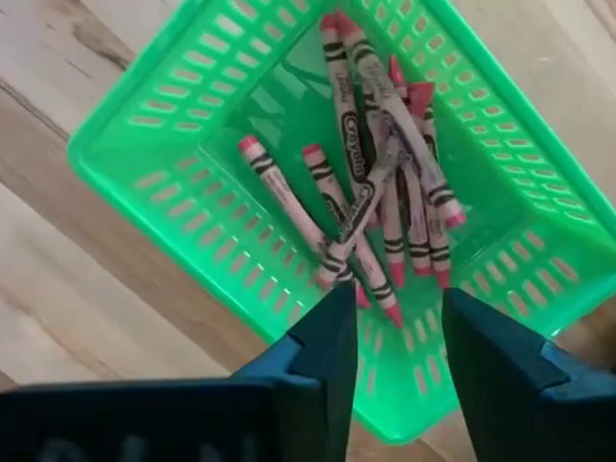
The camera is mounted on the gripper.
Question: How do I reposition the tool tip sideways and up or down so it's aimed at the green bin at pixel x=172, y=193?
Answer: Left: 3.3 inches, up: 0.6 inches.

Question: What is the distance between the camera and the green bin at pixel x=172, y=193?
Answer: Roughly 5.9 inches.

